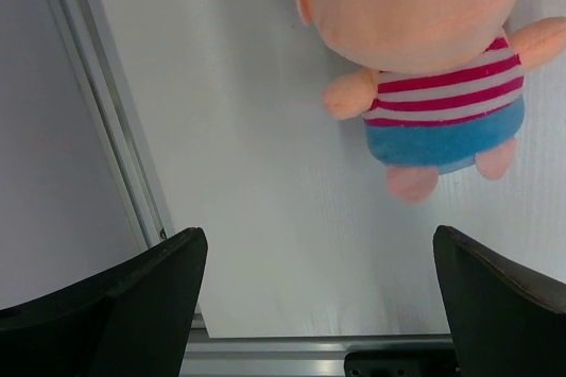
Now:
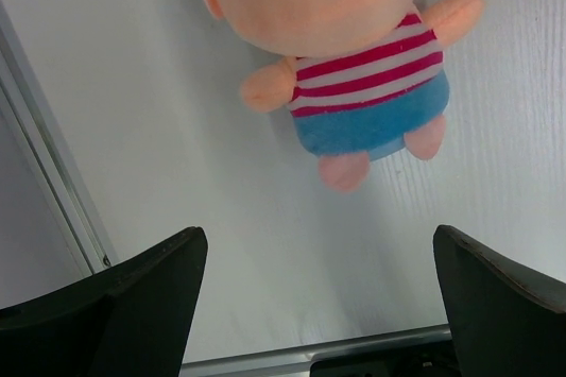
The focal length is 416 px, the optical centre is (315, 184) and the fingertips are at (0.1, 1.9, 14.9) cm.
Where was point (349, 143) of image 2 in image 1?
[421, 157]
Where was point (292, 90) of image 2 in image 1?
[371, 101]
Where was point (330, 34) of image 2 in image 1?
[420, 54]
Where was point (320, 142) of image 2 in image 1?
[391, 153]
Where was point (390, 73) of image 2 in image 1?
[471, 96]
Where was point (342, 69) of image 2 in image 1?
[425, 88]
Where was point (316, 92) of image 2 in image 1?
[396, 106]
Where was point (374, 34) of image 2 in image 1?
[462, 57]
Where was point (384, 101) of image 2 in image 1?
[462, 122]
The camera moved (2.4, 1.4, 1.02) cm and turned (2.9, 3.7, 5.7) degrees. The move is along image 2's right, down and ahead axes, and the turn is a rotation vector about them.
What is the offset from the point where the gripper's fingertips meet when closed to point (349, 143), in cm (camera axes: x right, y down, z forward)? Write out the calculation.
Same point in image 1: (421, 157)
Lens distortion: small
Without the rotation = (421, 157) rotated by (-2.9, -3.7, -5.7) degrees = (391, 169)
Disparity in x = 391 - 349 = 42 px
Pixels from centre = 391 - 315 = 76 px
Depth = (focal length * move right - pixels from centre * move ahead) / disparity = (416 * 2.4 - 76 * 1.02) / 42 = (998.4 - 77.52) / 42 = 920.88 / 42 = 21.9 cm
Right of the camera = (x - centre x) * depth / focal length = (349 - 315) * 21.9 / 416 = 1.8 cm
Down from the camera = (y - centre y) * depth / focal length = (143 - 184) * 21.9 / 416 = -2.2 cm
From the fingertips = (right, down, depth) - fingertips = (1.8, -2.2, 21.9) - (0.1, 1.9, 14.9) = (1.7, -4.1, 7.0) cm
Is that point where the fingertips would close? no
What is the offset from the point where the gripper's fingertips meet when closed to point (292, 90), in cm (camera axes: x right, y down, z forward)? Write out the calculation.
Same point in image 1: (371, 101)
Lens distortion: small
Without the rotation = (371, 101) rotated by (-2.9, -3.7, -5.7) degrees = (336, 119)
Disparity in x = 336 - 292 = 44 px
Pixels from centre = 336 - 315 = 21 px
Depth = (focal length * move right - pixels from centre * move ahead) / disparity = (416 * 2.4 - 21 * 1.02) / 44 = (998.4 - 21.42) / 44 = 976.98 / 44 = 22.2 cm
Right of the camera = (x - centre x) * depth / focal length = (292 - 315) * 22.2 / 416 = -1.2 cm
Down from the camera = (y - centre y) * depth / focal length = (90 - 184) * 22.2 / 416 = -5.0 cm
From the fingertips = (right, down, depth) - fingertips = (-1.2, -5.0, 22.2) - (0.1, 1.9, 14.9) = (-1.3, -6.9, 7.3) cm
Is that point where the fingertips would close? no
